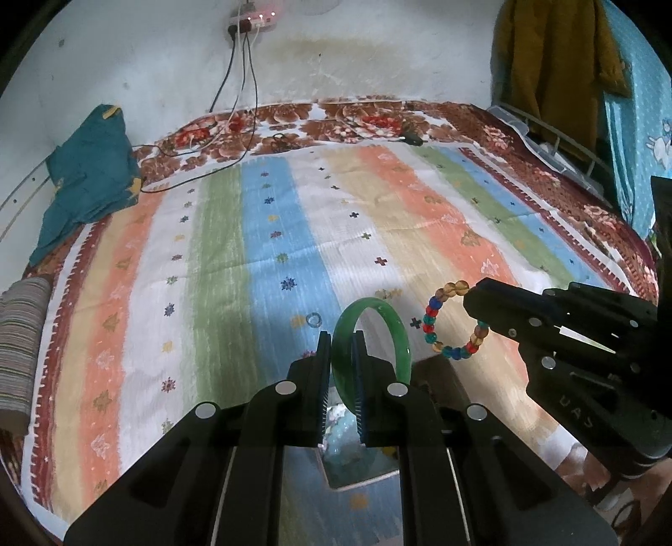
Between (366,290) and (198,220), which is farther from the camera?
(198,220)

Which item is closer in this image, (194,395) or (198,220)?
(194,395)

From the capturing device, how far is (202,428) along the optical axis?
53mm

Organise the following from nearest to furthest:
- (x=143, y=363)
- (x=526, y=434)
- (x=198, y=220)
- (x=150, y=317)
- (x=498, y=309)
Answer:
1. (x=498, y=309)
2. (x=526, y=434)
3. (x=143, y=363)
4. (x=150, y=317)
5. (x=198, y=220)

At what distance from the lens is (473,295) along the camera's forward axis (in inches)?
5.35

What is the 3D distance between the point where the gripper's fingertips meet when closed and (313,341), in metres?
0.18

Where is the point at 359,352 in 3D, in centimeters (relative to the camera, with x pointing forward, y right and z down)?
(10.3, 0.8, 3.1)

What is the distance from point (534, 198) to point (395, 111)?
2.016 ft

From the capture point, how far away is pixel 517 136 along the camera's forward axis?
2.749ft

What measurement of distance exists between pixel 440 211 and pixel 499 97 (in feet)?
3.55

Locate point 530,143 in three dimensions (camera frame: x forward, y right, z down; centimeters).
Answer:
(82.2, 87.1, -61.3)

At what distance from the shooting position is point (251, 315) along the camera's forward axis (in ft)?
1.07

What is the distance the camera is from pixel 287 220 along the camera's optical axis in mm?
456

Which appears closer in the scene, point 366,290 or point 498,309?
point 498,309

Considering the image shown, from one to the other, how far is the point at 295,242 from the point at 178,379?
0.903 ft

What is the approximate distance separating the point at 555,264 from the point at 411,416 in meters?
0.56

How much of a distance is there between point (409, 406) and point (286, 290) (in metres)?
0.30

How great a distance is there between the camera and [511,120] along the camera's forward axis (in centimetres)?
85.8

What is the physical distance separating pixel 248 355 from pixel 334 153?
58.4cm

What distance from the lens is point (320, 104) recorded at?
79.3 centimetres

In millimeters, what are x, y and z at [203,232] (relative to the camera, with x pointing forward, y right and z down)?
(432, -258, -84)

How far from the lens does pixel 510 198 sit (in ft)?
1.90

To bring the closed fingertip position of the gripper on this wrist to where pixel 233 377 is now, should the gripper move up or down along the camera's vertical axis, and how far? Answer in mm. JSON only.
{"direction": "down", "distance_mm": 81}

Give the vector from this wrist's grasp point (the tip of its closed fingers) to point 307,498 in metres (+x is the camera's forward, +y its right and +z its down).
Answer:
(0.048, -0.031, 0.177)

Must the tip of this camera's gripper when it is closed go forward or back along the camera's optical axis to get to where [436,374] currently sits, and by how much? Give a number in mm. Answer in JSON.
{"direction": "forward", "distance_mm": 91}

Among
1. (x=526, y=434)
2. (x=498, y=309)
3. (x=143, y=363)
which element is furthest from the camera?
(x=143, y=363)

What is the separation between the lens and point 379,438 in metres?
0.06
